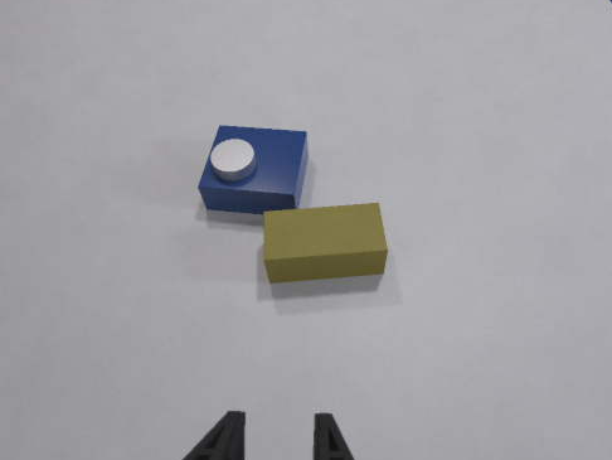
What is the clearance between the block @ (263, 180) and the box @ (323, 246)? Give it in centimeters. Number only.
2
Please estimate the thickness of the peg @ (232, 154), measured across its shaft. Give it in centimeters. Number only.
4
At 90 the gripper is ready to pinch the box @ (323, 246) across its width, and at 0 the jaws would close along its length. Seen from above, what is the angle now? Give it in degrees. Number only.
6
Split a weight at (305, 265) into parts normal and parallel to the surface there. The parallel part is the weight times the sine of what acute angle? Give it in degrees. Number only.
90
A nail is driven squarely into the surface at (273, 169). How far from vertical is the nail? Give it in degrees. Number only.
0
